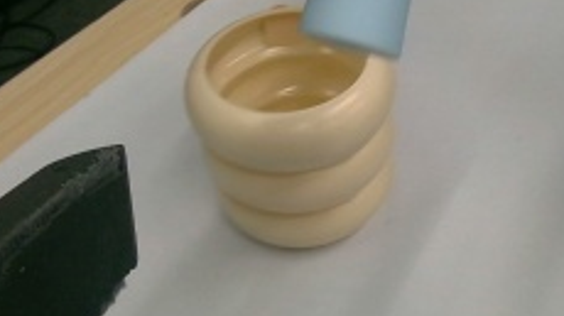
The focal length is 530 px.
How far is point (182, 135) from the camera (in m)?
0.359
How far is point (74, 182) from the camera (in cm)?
7.0
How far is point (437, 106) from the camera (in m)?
0.370
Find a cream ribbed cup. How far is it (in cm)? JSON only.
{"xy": [290, 96], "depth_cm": 31.5}
